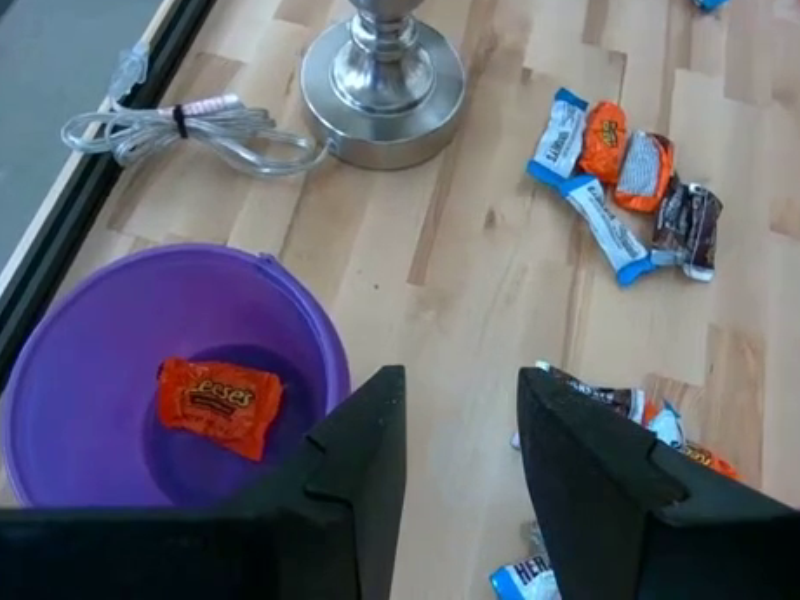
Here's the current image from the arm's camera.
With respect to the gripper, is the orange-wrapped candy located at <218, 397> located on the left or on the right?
Should be left.
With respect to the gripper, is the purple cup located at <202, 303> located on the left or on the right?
Should be left.
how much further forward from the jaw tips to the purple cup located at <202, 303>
It's 0.206 m.
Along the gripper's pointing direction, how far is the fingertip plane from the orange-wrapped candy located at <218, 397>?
0.208 m from the fingertips.
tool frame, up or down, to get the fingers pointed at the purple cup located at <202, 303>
The gripper should go down.
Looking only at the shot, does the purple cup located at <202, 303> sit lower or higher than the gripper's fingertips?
In the shot, the purple cup located at <202, 303> appears higher than the gripper's fingertips.
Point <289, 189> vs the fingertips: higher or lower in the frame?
In the frame, point <289, 189> appears higher than the fingertips.
